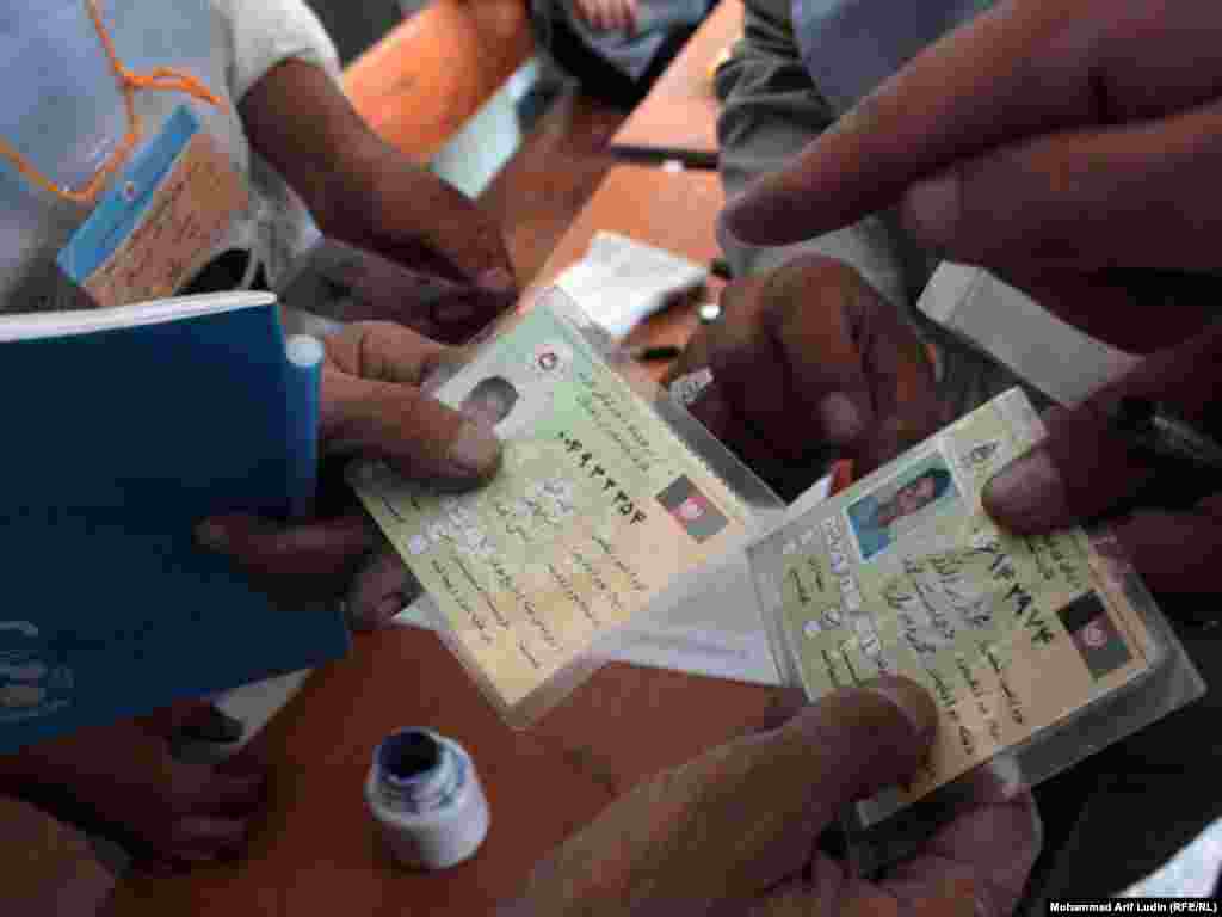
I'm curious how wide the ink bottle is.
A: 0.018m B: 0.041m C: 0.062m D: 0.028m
B: 0.041m
